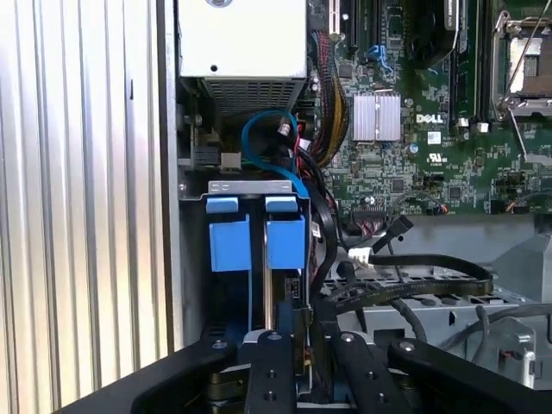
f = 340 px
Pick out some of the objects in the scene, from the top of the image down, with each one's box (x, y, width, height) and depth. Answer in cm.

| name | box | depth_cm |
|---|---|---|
| green motherboard | [324, 0, 228, 215] | 32.9 |
| blue cable | [367, 45, 14, 15] | 30.0 |
| blue cable | [380, 46, 14, 26] | 30.1 |
| silver heat sink | [204, 78, 100, 39] | 19.9 |
| silver heat sink | [353, 92, 48, 50] | 31.1 |
| blue cable | [242, 110, 67, 88] | 22.5 |
| black cable | [298, 147, 28, 48] | 23.7 |
| black cable | [304, 182, 33, 121] | 22.3 |
| black cable | [326, 191, 45, 61] | 32.0 |
| black cable | [386, 191, 58, 34] | 32.5 |
| black cable | [372, 216, 41, 38] | 30.0 |
| black cable | [438, 304, 114, 47] | 22.0 |
| black cable | [472, 305, 18, 60] | 21.0 |

